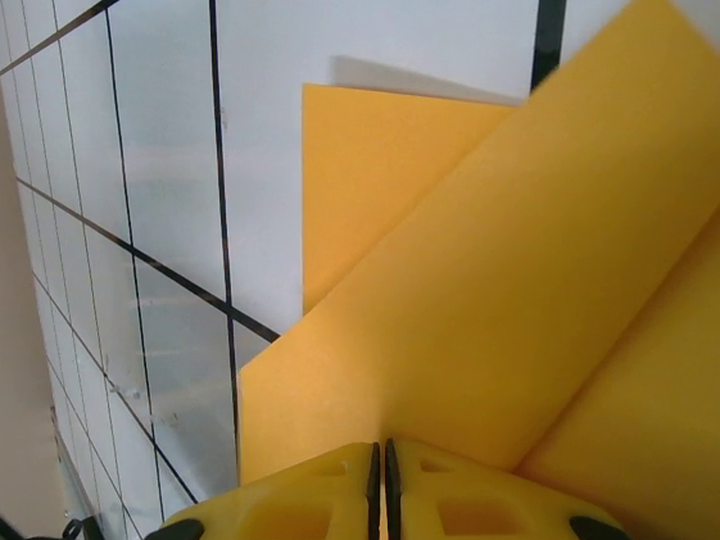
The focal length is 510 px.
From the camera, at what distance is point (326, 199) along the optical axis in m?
0.098

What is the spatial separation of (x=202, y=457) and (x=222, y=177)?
0.382 ft

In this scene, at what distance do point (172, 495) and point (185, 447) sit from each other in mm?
49

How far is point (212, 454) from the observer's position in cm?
18.9

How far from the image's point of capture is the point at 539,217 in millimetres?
65

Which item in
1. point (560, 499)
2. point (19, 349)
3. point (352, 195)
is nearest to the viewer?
point (560, 499)

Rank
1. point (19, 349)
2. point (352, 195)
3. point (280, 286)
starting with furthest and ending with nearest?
point (19, 349) → point (280, 286) → point (352, 195)

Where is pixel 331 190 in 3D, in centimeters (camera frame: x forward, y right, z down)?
(9.6, -0.5, -1.5)

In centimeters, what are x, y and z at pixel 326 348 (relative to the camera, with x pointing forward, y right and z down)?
(10.0, -0.7, 1.5)

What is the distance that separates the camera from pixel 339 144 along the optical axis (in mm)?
91

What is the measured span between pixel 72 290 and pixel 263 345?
300 mm

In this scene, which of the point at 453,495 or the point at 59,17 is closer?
the point at 453,495

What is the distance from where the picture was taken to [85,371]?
390 millimetres

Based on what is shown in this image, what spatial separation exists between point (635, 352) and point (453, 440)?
0.109 ft

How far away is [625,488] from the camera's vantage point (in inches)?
2.51

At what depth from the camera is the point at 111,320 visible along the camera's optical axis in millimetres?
288

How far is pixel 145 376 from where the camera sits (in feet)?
0.816

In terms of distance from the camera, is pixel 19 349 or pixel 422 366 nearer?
pixel 422 366

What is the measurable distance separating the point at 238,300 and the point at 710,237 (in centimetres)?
12.1

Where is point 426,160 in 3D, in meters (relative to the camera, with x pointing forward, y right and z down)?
(0.079, 0.010, -0.017)

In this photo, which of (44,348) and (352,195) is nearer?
(352,195)

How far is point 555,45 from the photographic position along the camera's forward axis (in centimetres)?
6.3

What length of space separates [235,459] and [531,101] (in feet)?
0.499
